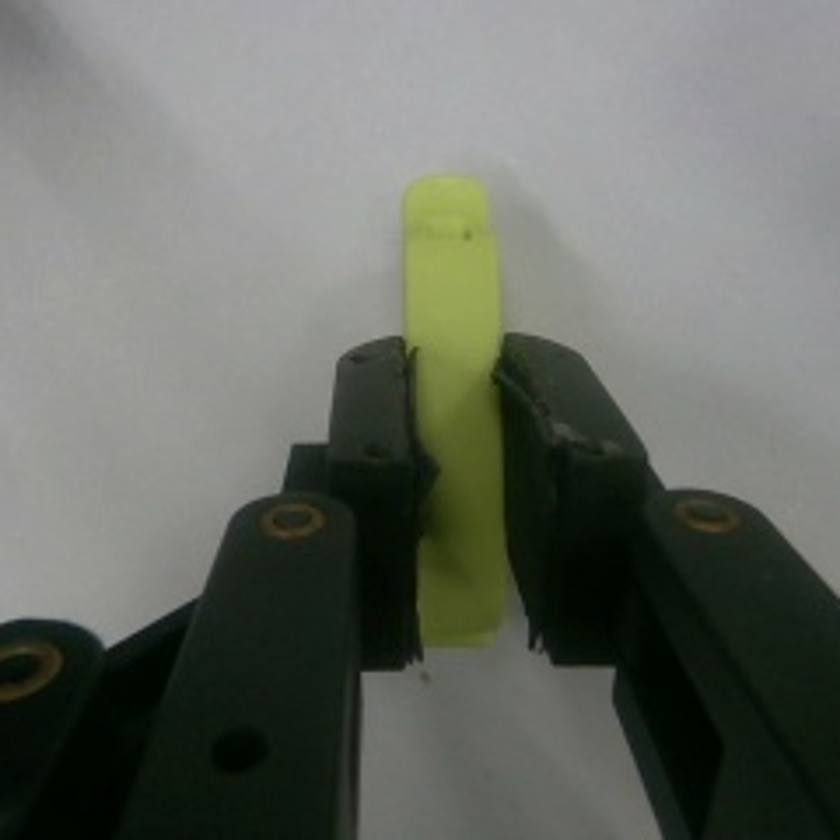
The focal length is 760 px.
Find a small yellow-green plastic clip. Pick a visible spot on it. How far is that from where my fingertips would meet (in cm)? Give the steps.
Where the fingertips would meet: at (457, 463), depth ≈ 11.2 cm
Small yellow-green plastic clip: at (453, 285), depth ≈ 9.6 cm
Forward = object depth - fingertip depth = 9.6 - 11.2 = -1.6 cm
Right of the fingertips ≈ -0.2 cm
Down from the fingertips ≈ -2.3 cm
Straight-line distance = √(forward² + right² + down²) = √((-1.6)² + (-0.2)² + (-2.3)²) = 2.8 cm
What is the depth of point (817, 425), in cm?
10.9
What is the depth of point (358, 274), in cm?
13.2
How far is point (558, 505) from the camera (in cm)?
7.5
